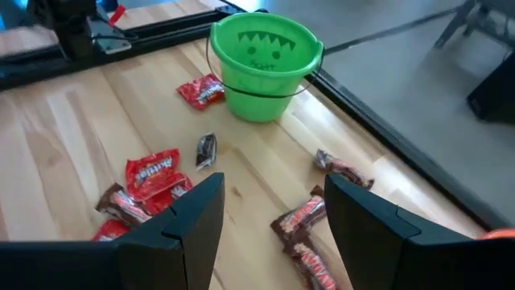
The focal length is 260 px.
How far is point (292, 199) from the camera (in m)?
0.386
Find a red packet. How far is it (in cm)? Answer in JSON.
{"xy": [201, 92], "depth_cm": 48.2}
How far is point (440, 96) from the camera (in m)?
2.066
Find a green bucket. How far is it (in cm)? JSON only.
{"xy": [269, 51], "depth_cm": 48.0}
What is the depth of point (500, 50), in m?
2.647
